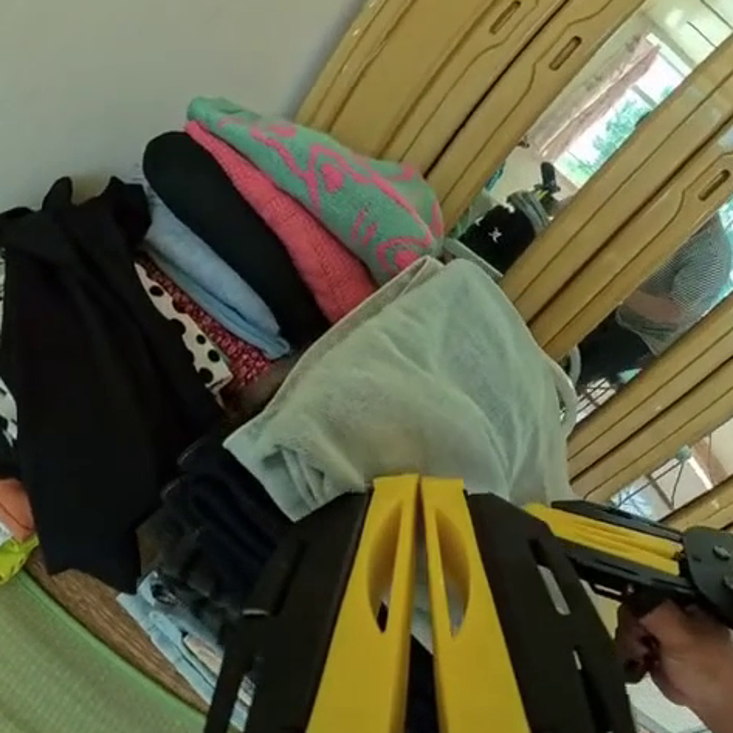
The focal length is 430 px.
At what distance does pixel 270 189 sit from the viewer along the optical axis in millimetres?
613

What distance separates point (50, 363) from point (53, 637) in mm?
282

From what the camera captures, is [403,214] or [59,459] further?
[403,214]

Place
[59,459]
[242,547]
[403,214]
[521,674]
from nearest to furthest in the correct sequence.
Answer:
[521,674], [242,547], [59,459], [403,214]

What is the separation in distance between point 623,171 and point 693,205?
0.153 m

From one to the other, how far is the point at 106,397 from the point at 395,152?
29.54 inches

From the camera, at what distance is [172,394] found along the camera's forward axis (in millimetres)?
477

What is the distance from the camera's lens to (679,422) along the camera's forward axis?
36.07 inches

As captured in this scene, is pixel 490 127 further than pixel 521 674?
Yes

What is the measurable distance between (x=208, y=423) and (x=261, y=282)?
250mm

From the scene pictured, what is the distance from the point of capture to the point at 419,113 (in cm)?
83.6

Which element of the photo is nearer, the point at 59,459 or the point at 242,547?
the point at 242,547

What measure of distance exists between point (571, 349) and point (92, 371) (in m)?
0.931

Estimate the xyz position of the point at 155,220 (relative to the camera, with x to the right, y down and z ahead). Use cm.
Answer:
(-32.4, -24.0, 64.0)

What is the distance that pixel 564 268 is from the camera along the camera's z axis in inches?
35.44

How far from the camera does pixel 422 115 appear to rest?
0.833 meters

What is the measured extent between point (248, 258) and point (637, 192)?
2.402 feet

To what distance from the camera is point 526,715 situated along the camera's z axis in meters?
0.049

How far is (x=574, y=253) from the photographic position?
2.877 ft

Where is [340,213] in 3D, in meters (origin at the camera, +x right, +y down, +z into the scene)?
(-0.038, -0.210, 0.592)

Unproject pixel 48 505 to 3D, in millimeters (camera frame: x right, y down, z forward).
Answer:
(-296, 103, 329)

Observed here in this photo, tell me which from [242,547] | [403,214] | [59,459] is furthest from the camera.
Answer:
[403,214]

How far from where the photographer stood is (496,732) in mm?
47
